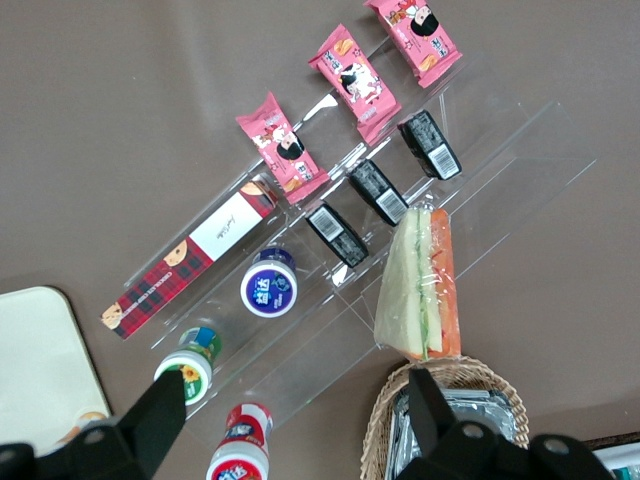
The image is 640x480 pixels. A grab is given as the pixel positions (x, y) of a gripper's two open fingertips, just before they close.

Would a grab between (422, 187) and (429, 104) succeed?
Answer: Yes

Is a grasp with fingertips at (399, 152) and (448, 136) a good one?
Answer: Yes

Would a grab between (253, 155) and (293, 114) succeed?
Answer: Yes

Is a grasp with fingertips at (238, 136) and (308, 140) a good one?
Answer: Yes

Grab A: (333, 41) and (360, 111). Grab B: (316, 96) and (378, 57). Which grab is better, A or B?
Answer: B

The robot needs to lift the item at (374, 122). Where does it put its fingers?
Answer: [[333, 106], [376, 68]]

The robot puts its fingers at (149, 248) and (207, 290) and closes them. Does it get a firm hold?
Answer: Yes

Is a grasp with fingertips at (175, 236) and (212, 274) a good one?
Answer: Yes

